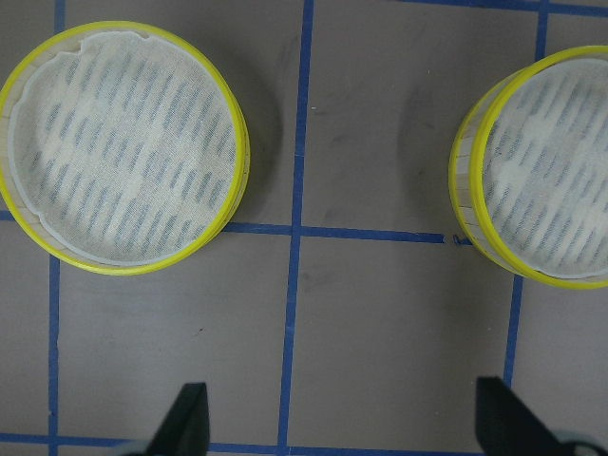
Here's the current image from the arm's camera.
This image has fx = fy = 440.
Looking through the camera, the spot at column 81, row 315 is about 451 mm away.
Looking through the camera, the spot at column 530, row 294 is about 463 mm away.
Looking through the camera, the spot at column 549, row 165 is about 428 mm away.
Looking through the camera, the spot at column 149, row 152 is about 415 mm away.
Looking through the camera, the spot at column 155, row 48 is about 398 mm away.
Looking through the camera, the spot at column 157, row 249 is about 421 mm away.
